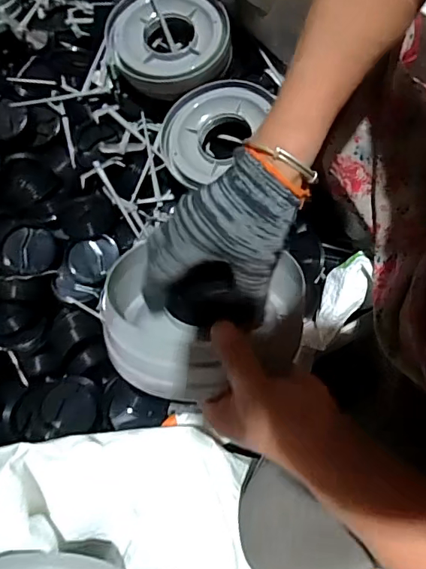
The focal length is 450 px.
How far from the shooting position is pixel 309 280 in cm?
62.7

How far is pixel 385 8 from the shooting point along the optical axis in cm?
26.2

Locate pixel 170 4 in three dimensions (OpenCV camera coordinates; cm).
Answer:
(-5.6, -39.6, 61.6)

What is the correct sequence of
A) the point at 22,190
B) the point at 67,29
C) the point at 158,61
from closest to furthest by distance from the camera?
1. the point at 158,61
2. the point at 22,190
3. the point at 67,29

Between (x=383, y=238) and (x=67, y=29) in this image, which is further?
(x=67, y=29)

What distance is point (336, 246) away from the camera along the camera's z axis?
636 mm

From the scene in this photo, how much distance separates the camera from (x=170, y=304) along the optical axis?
0.38 meters

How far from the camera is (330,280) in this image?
1.923 ft

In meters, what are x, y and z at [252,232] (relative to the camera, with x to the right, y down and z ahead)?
(0.031, -0.040, 0.320)

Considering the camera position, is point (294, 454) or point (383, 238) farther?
point (383, 238)

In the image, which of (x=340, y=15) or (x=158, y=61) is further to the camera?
(x=158, y=61)

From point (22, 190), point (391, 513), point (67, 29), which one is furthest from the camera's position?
point (67, 29)

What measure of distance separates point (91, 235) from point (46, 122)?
199 millimetres

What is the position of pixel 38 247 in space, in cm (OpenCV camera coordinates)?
(-21.9, -5.9, 67.2)

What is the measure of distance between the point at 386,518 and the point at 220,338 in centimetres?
15.8

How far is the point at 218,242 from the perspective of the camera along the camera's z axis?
0.33 meters

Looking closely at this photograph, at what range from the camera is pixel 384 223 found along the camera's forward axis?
1.594ft

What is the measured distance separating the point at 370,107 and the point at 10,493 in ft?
1.61

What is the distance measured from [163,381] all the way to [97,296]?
1.168 ft

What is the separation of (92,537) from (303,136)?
1.687 feet

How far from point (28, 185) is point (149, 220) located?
16.6 cm

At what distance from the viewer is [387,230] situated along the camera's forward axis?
1.616 ft

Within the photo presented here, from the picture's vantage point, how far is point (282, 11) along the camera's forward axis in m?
0.55
